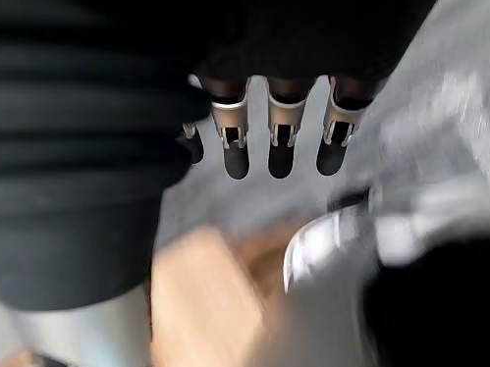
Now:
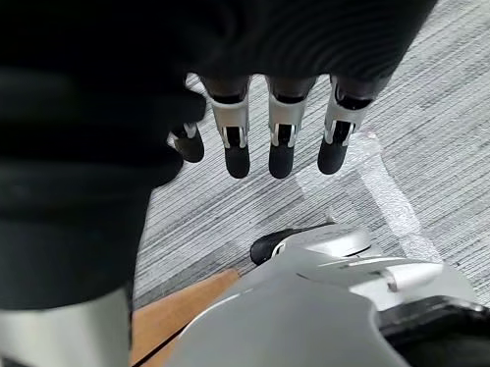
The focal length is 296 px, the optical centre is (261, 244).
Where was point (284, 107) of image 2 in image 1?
on the gripper
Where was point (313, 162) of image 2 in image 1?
[402, 113]
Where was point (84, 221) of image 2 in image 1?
on the gripper
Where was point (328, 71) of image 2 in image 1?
on the gripper
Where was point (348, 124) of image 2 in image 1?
on the gripper
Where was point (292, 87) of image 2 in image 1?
on the gripper
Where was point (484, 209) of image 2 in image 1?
out of view
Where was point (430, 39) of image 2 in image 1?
out of view
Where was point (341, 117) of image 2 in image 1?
on the gripper
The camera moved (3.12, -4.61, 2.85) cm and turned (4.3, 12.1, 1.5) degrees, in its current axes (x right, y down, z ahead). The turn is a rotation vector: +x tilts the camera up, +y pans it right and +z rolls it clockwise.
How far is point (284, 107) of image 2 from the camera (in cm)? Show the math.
Same point in image 1: it moves with the camera, so can't triangulate
Estimated depth ~ 14.1 cm
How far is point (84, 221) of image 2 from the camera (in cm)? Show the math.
Same point in image 1: it moves with the camera, so can't triangulate
Estimated depth ~ 4.9 cm
